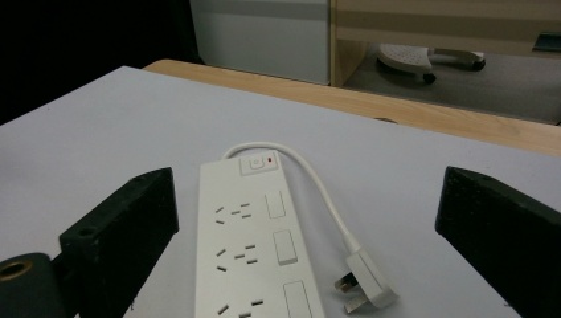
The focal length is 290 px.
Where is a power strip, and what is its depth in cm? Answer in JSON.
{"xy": [256, 281], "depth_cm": 20.4}
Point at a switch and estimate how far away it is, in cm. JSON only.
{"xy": [287, 257], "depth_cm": 21.3}
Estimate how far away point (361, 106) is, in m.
0.444
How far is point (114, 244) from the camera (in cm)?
6.4
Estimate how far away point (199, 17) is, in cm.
170.7
